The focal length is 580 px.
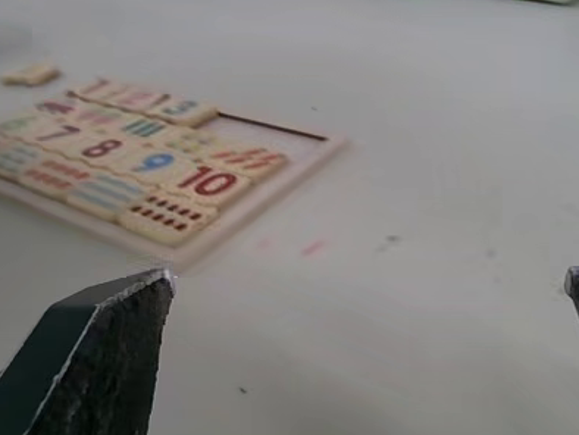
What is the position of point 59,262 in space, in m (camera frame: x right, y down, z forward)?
(-0.092, 0.018, 0.233)

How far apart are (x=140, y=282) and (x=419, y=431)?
9.7cm

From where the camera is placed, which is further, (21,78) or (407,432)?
(21,78)

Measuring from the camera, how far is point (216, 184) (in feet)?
0.87

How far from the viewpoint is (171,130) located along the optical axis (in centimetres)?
31.9

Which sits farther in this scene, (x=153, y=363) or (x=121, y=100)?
(x=121, y=100)

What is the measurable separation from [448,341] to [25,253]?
172 mm

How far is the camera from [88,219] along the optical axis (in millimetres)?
252

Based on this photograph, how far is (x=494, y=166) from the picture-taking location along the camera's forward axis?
27.0 centimetres

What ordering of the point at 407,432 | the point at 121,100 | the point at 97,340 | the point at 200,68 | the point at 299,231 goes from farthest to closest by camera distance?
1. the point at 200,68
2. the point at 121,100
3. the point at 299,231
4. the point at 407,432
5. the point at 97,340

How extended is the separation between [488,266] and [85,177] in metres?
0.19

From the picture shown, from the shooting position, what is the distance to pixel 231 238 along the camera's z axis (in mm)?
238

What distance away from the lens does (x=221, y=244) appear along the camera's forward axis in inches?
9.28

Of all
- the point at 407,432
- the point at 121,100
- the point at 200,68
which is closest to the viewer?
the point at 407,432

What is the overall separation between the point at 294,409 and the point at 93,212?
139mm

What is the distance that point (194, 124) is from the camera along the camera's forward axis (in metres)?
0.33

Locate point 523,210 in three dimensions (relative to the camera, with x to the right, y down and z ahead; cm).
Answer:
(9.9, -0.3, 23.7)

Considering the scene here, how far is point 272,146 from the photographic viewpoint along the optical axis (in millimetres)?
303

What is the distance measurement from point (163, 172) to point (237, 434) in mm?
153

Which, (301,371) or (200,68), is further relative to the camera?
(200,68)

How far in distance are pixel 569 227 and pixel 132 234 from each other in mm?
178

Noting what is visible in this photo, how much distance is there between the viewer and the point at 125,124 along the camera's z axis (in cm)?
33.0

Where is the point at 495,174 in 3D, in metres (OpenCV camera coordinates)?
(0.096, -0.020, 0.263)
